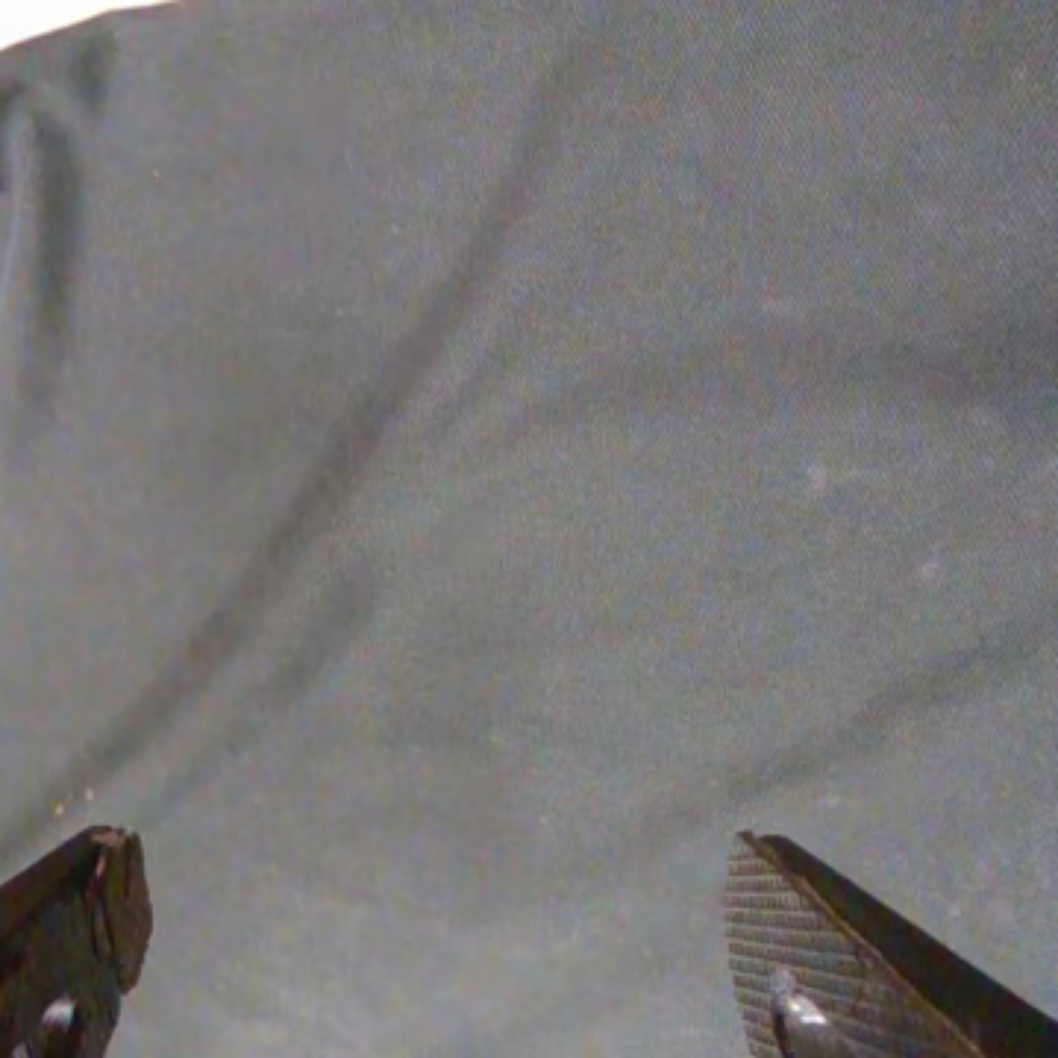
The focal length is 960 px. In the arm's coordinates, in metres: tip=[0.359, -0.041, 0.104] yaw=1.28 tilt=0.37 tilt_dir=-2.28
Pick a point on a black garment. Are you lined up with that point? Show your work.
Black garment: pixel (439, 454)
Where the gripper would land: (623, 550)
Offset right in the picture ≈ -0.041 m
Offset up in the picture ≈ 0.017 m
Picture right, in the arm's axes = (cos(yaw), sin(yaw)) = (cos(1.28), sin(1.28)) = (0.287, 0.958)
Picture up, in the arm's axes = (-sin(yaw), cos(yaw)) = (-0.958, 0.287)
Move = offset right × picture right + offset up × picture up = -0.041 × (0.287, 0.958) + 0.017 × (-0.958, 0.287) = (-0.028, -0.034) m
Goal = tip + move = (0.359, -0.041) + (-0.028, -0.034) = (0.331, -0.075) m
Length of the move = √((-0.028)² + (-0.034)²) = 0.044 m
Lined up (within 0.02 m)? 0.044 ≥ 0.02, so no
